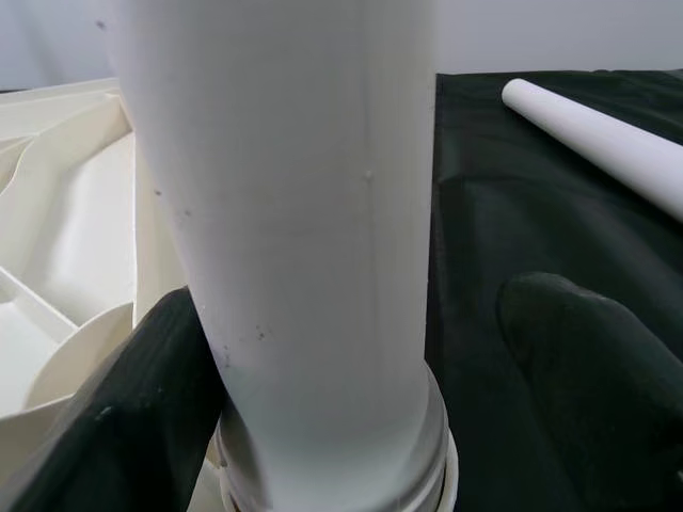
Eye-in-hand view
The estimated depth of the spot at pixel (362, 100) from the camera is 5 centimetres.
distance from the spot at pixel (264, 490) to the spot at pixel (367, 369) is roughly 3 centimetres
The distance between the lens and the spot at pixel (236, 234) is 5 centimetres.
The vector from the spot at pixel (236, 234) to the spot at pixel (136, 351) has a length of 3 centimetres.
The image puts the spot at pixel (251, 223) at a depth of 5 centimetres.
From the viewpoint of this photo, the spot at pixel (390, 309) is 6 centimetres away.
In camera coordinates, the spot at pixel (136, 351) has a depth of 7 centimetres.
